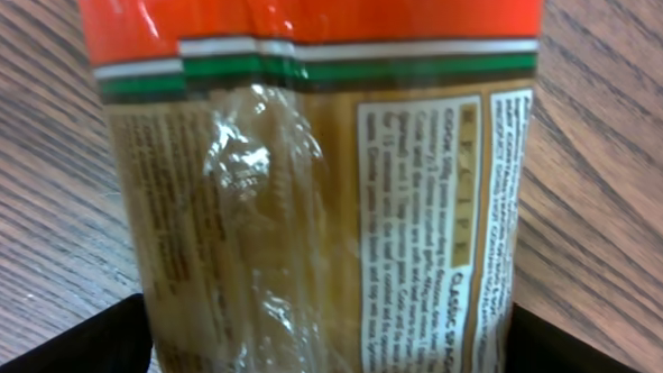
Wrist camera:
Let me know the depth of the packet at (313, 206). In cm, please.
about 6.1 cm
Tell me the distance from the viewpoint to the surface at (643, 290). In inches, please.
about 4.2 in
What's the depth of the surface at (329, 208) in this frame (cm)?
about 6.1 cm
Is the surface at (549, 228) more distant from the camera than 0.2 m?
no
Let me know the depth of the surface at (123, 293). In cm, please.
about 9.6 cm
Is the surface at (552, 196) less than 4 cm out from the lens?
no
